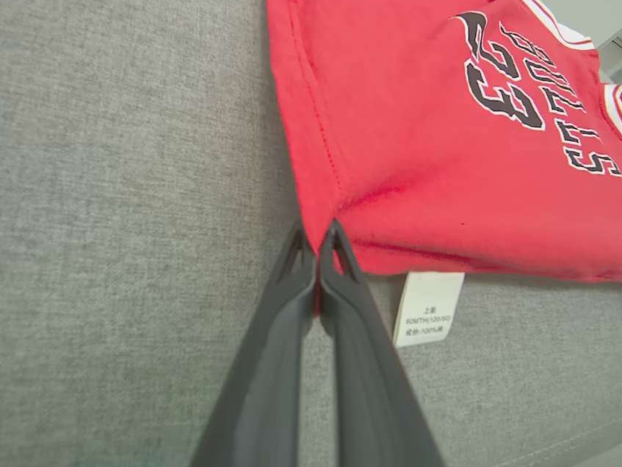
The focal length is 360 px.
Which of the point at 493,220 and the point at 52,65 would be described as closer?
the point at 52,65

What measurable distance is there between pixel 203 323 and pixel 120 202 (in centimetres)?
4.4

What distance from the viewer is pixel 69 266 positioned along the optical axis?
9.6 centimetres

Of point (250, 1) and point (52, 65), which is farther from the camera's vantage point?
point (250, 1)

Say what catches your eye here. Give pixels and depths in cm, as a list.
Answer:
- white care label (427, 308): 14.8 cm

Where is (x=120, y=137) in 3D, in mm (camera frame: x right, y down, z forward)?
(-61, -31, 112)

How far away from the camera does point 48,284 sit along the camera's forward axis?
93 millimetres

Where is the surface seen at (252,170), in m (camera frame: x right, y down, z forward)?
(-0.022, -0.023, 0.131)

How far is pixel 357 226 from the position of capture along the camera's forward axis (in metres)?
0.128

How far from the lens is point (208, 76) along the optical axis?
13.5 cm

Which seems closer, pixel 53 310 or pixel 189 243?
pixel 53 310

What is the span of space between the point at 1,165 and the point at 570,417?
25.0cm

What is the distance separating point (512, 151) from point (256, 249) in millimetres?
174

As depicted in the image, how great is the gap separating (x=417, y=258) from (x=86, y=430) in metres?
0.121

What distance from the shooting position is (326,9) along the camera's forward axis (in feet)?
0.592

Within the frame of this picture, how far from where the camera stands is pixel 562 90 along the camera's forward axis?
0.303 m

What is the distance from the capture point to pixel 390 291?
147 mm

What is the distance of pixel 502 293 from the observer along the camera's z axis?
176 millimetres
